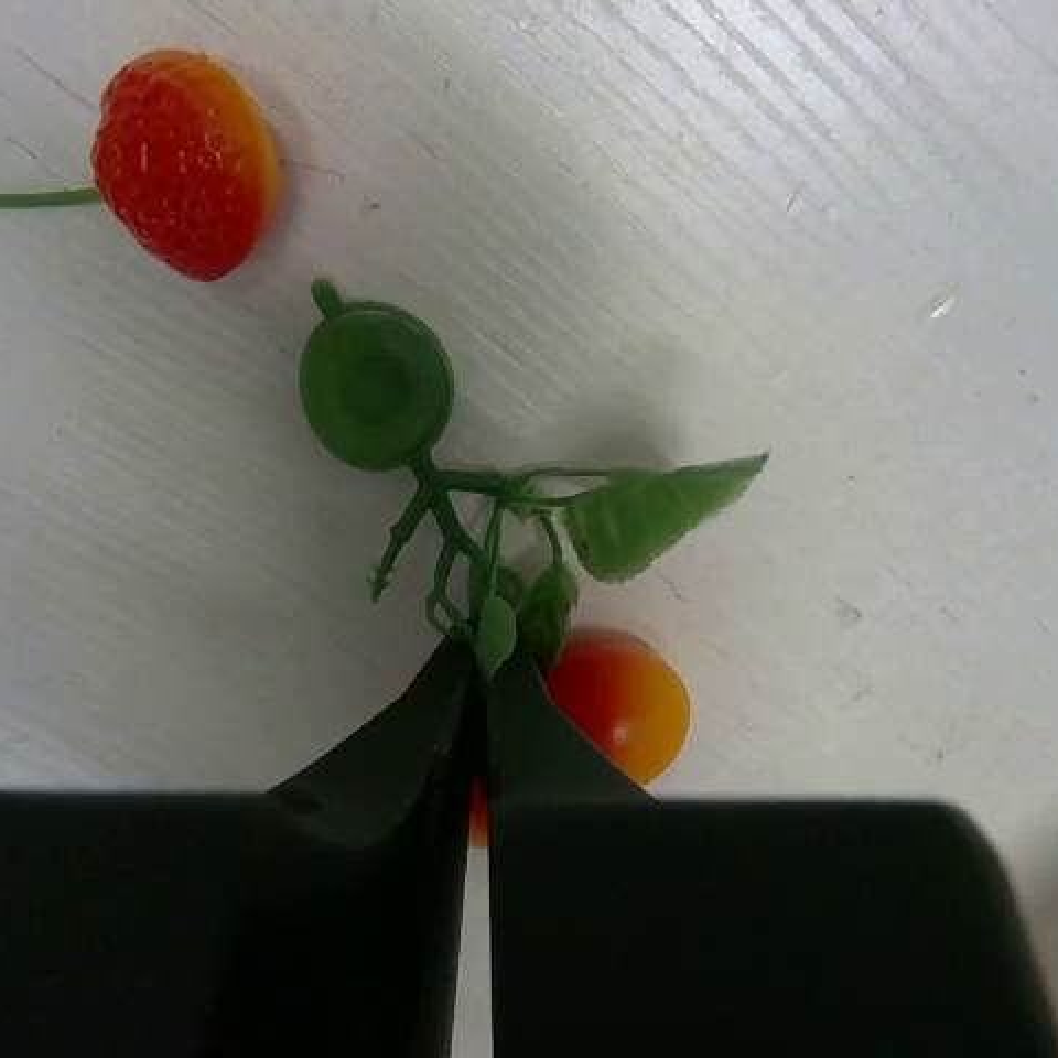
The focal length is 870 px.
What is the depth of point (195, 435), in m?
0.13
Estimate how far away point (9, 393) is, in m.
0.12
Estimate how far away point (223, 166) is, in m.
0.10
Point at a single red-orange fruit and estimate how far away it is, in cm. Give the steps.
Pixel: (186, 162)
Edge pixels: (123, 224), (253, 95)
Apparent size = sqrt((253 - 123)**2 + (224 - 95)**2) = 183 px
True size ~ 2.2 cm
Distance = focal length * true size / apparent size = 870 * 2.2 / 183 = 10.5 cm
